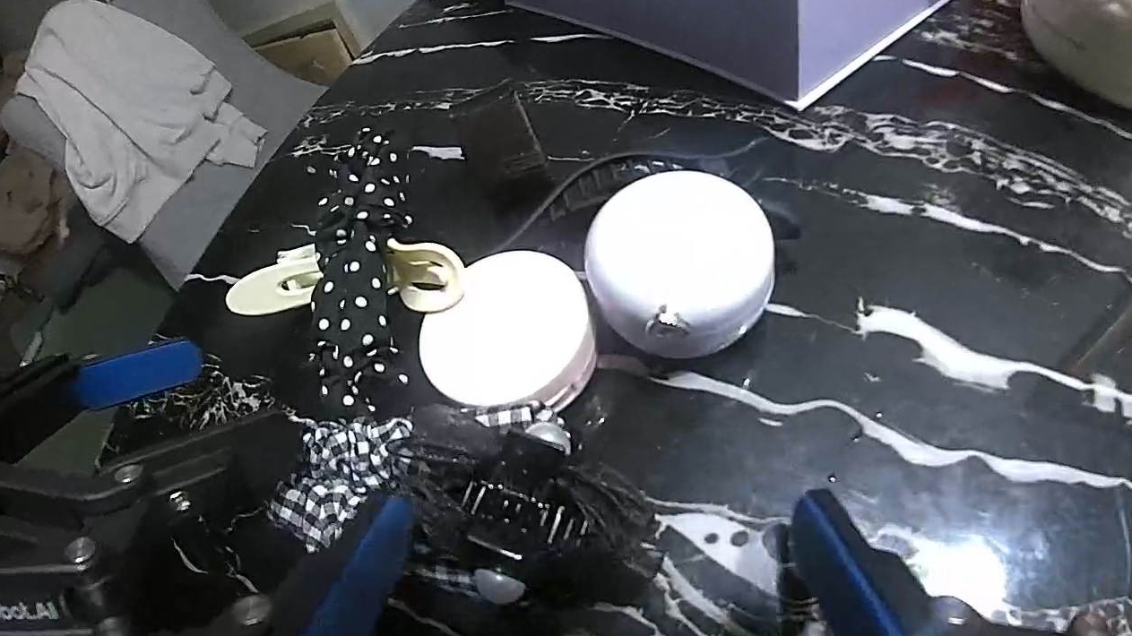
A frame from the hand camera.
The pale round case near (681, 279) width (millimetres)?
The true width of the pale round case near (681, 279) is 49 millimetres.

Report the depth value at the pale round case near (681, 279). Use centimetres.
The distance between the lens and the pale round case near (681, 279) is 13.0 centimetres.

